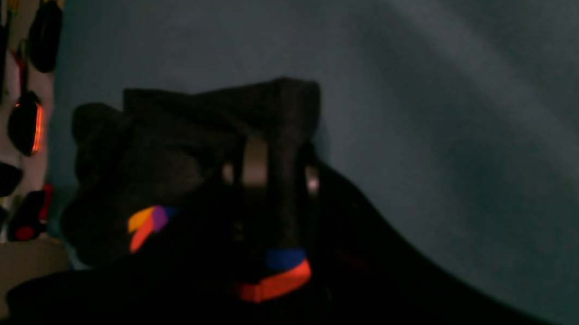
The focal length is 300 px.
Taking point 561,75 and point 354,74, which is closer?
point 561,75

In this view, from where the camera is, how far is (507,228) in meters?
0.08

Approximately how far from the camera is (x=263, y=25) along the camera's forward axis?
0.493 feet

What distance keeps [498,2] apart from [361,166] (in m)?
0.06

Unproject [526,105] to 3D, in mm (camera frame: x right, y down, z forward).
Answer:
(63, -15, 82)

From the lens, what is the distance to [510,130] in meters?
0.08

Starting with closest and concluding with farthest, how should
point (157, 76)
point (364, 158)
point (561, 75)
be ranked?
1. point (561, 75)
2. point (364, 158)
3. point (157, 76)

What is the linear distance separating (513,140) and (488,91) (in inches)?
0.61

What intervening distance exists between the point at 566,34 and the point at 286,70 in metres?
0.10

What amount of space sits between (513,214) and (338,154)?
0.06 meters

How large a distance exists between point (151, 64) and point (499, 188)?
239mm

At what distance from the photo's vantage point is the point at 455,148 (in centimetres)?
9.2

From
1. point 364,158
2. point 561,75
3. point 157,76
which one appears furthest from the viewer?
point 157,76

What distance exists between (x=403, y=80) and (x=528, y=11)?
36 mm

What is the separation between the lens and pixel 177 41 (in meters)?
0.21

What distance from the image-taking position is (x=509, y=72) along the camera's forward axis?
8.5 centimetres

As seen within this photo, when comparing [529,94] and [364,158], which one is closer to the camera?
[529,94]

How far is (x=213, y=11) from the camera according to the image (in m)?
0.18

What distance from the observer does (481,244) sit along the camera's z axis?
87 millimetres

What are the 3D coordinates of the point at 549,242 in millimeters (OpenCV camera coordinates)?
(67, 21, 78)

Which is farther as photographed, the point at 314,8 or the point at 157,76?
the point at 157,76

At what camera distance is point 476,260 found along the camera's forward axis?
88 millimetres

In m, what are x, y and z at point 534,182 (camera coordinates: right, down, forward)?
(0.065, 0.005, 0.080)
